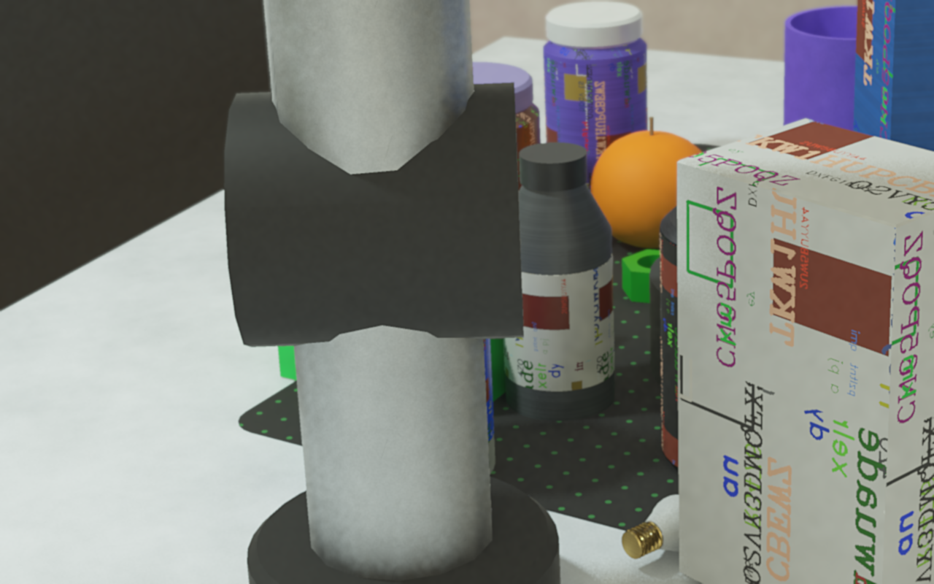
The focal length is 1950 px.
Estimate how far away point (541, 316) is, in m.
0.867
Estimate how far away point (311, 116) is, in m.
0.635
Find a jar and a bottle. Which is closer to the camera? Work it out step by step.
Jar: at (595, 76), depth: about 111.8 cm
Bottle: at (562, 291), depth: about 86.1 cm
Comparison: 86.1 < 111.8
Answer: bottle
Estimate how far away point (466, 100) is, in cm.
65.0
